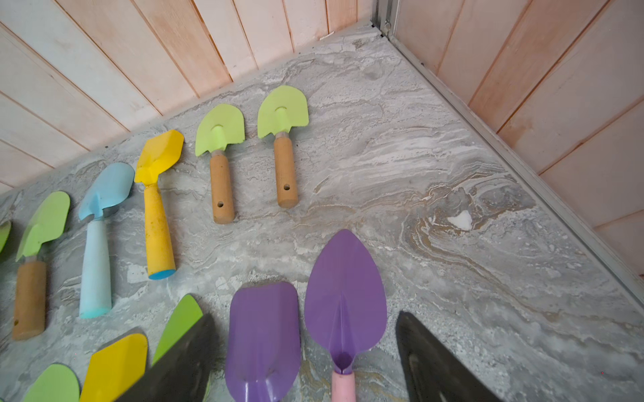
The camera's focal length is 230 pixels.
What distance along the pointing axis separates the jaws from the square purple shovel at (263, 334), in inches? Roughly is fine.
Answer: 3 inches
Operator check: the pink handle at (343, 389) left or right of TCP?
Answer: right
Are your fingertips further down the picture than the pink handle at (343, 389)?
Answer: no
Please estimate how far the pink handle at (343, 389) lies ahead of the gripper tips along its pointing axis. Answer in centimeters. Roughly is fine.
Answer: 3 centimeters
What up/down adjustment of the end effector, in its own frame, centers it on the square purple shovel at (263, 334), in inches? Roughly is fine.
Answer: 4 inches down
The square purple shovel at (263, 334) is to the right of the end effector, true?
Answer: no
